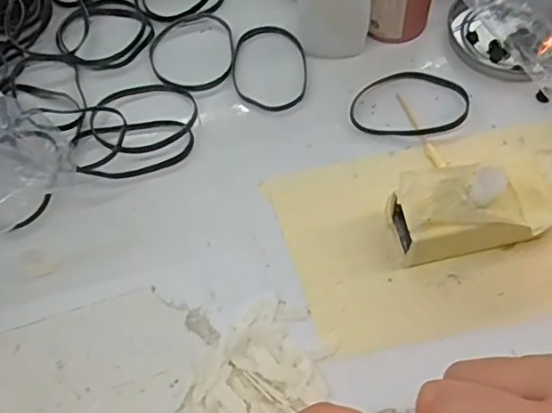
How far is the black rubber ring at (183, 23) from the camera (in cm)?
37.7
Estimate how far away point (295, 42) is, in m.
0.36
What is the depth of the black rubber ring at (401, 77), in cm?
34.8
